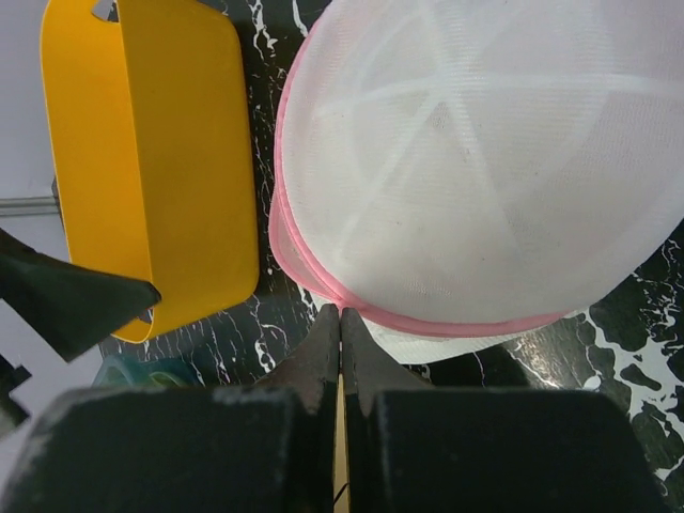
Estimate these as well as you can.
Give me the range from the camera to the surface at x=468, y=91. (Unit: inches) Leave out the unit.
5

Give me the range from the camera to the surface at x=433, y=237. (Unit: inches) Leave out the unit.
5

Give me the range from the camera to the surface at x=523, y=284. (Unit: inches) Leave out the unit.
5

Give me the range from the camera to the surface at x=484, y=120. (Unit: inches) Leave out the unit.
5

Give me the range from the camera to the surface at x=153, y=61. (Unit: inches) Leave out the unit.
12

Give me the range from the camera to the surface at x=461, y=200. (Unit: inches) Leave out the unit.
5

